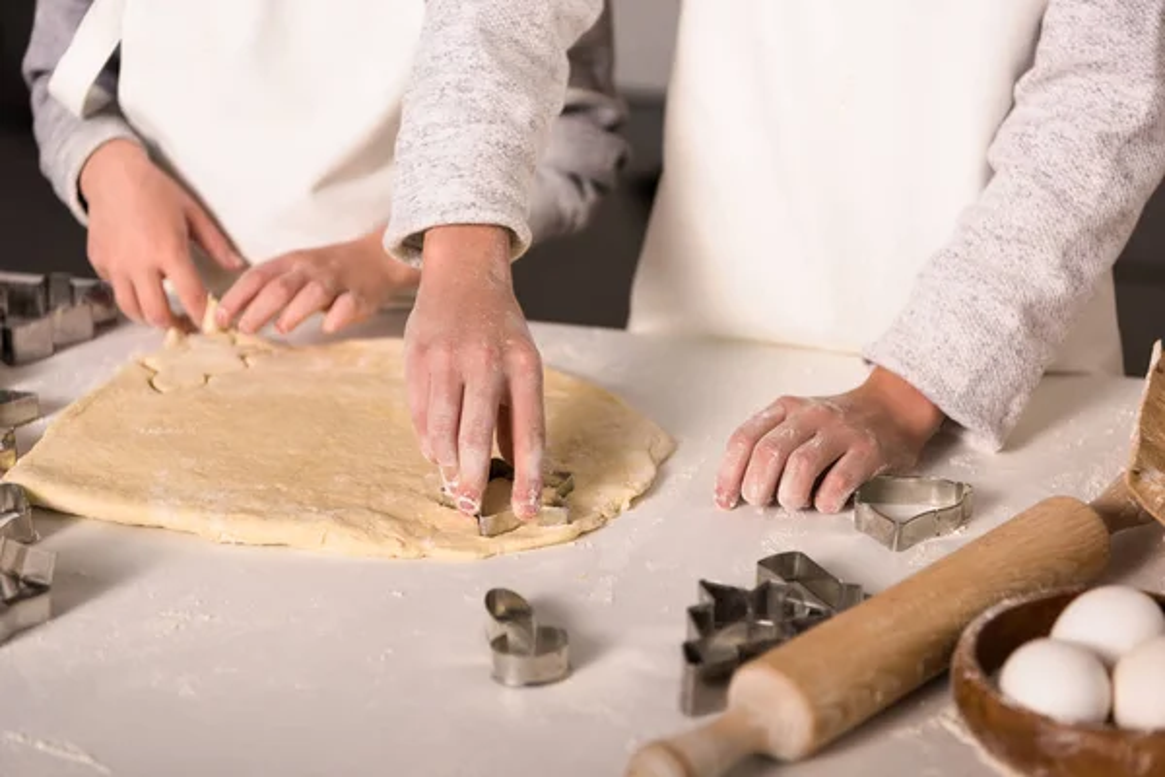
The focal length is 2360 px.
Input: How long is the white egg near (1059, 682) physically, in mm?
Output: It measures roughly 49 mm.
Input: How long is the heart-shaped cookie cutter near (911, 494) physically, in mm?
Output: It measures roughly 63 mm.
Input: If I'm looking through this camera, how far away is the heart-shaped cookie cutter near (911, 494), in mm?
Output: It's about 1314 mm away.
